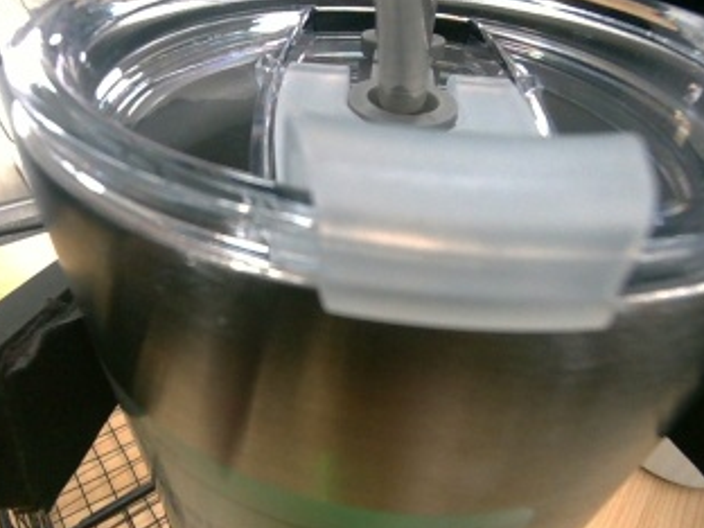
1. closest to cam between the point at x=122, y=511 and the point at x=44, y=260?
The point at x=122, y=511.
2. How far from the camera would you say the point at x=118, y=459 is? No need to be exact.
0.27 metres.
3. Which lies at a shorter distance from the camera: the point at x=21, y=262 or the point at x=639, y=508?
The point at x=639, y=508.
